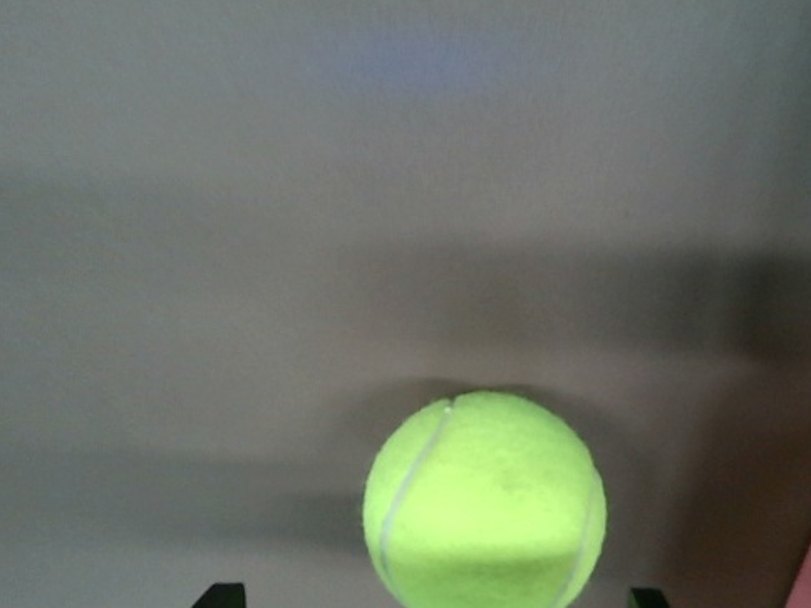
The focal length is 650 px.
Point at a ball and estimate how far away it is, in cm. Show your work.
Pixel: (485, 511)
Endpoints: (397, 427), (572, 602)
Size in pixels = √((572 − 397)² + (602 − 427)²) = 247 px
True size ≈ 6.3 cm
Depth = focal length × true size / size in pixels = 650 × 6.3 / 247 = 16.6 cm
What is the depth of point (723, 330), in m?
0.197
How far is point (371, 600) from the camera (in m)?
0.229
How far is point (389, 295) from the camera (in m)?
0.186
